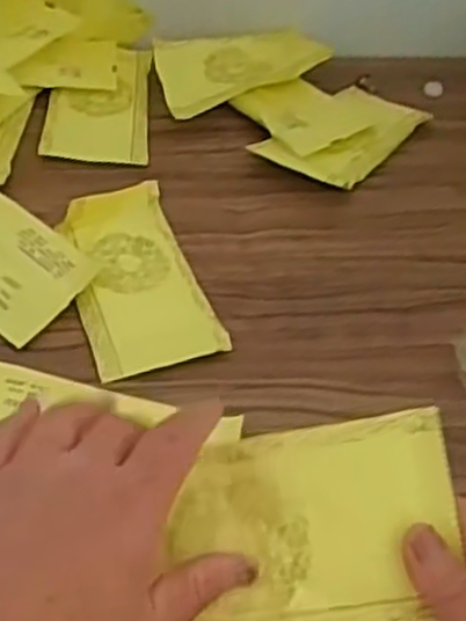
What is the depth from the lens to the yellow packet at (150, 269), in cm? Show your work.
Opposite edges: (117, 190), (166, 367)
Physical size across the view ≈ 12.6 cm
Apparent size = sqrt((166 - 117)^2 + (367 - 190)^2) = 184 px
Focal length ≈ 880 px
Depth = focal length * physical size / apparent size = 880 * 12.6 / 184 = 60.3 cm
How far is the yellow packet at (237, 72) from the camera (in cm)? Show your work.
Opposite edges: (155, 70), (331, 55)
Physical size across the view ≈ 15.4 cm
Apparent size = sqrt((331 - 155)^2 + (70 - 55)^2) = 177 px
Depth = focal length * physical size / apparent size = 880 * 15.4 / 177 = 76.6 cm
